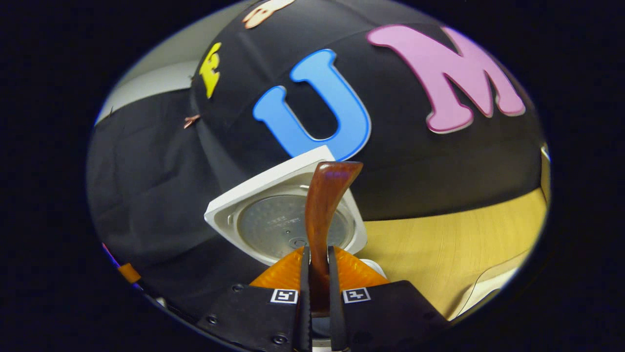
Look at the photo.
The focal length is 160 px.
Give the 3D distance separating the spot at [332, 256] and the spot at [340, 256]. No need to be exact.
7 mm
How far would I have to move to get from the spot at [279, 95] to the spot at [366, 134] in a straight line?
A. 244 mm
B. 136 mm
A. 244 mm
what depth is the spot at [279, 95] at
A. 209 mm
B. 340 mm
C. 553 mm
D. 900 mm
B. 340 mm
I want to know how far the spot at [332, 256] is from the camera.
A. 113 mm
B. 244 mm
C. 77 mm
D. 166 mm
A. 113 mm
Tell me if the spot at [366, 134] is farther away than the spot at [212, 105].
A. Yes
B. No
B. No
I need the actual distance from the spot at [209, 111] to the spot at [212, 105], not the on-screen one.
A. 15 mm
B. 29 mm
B. 29 mm
